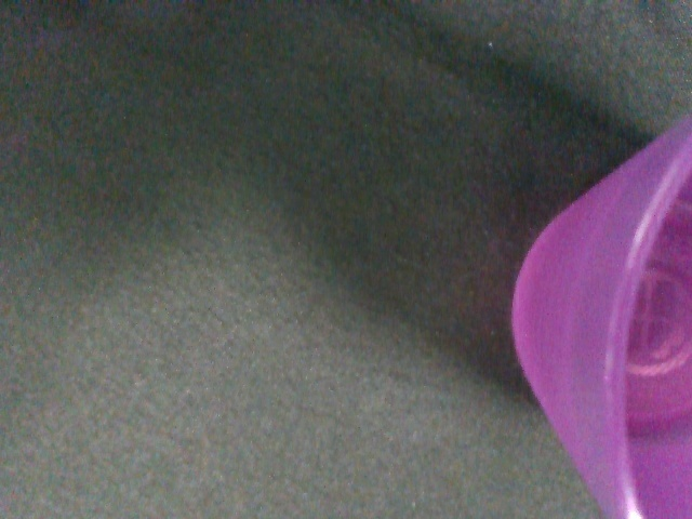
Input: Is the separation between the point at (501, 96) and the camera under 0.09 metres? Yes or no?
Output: No
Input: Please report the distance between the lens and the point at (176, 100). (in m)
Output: ~0.149 metres
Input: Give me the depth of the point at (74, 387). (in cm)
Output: ~14.9 centimetres
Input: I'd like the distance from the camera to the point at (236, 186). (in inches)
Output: ~5.8 inches
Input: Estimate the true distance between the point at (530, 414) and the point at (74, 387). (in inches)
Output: ~4.0 inches
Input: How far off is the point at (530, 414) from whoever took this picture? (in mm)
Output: ~146 millimetres
